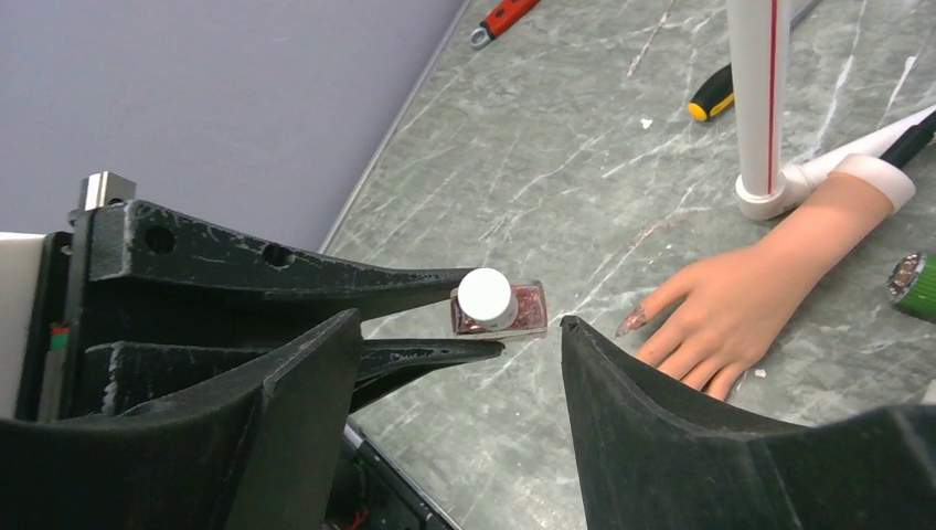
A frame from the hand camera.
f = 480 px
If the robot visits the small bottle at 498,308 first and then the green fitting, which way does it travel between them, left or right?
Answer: right
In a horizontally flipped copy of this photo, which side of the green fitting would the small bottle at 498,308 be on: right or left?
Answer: right
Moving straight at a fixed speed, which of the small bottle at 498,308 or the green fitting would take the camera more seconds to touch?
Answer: the green fitting
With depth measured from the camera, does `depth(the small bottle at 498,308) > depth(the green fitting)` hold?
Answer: no
